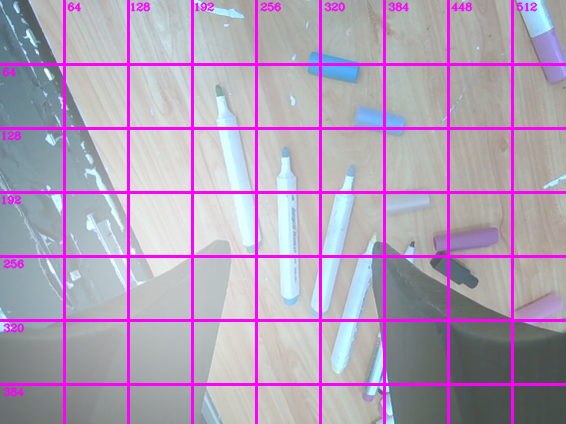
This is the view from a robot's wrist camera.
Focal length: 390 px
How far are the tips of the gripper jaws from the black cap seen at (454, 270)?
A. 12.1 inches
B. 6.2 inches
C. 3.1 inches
B

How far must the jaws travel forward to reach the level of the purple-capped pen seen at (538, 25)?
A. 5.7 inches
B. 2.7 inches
A

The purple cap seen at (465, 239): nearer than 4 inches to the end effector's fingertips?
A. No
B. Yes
A

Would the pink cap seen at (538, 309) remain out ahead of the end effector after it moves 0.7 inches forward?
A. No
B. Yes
B

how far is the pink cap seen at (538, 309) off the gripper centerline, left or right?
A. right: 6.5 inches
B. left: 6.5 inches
A

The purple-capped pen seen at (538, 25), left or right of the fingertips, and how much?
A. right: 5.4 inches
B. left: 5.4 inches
A

